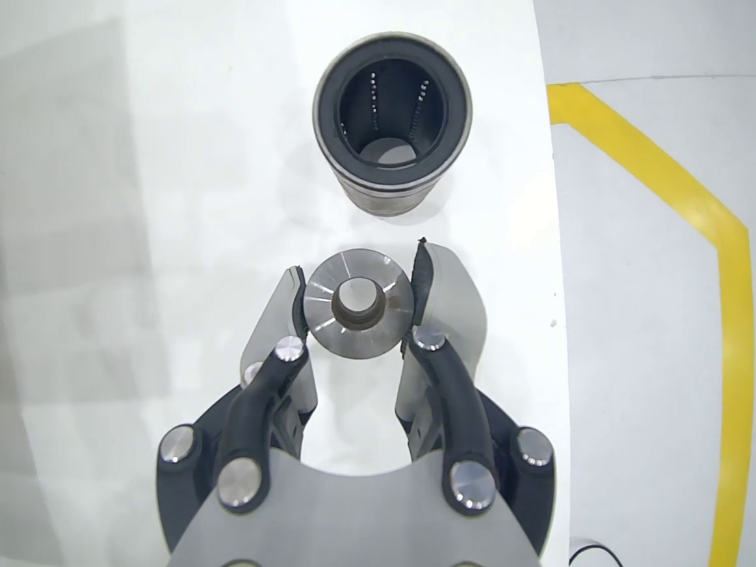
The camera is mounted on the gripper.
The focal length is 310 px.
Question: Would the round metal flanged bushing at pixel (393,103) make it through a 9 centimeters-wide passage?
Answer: Yes

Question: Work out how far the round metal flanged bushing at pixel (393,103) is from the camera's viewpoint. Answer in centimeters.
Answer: 12.7

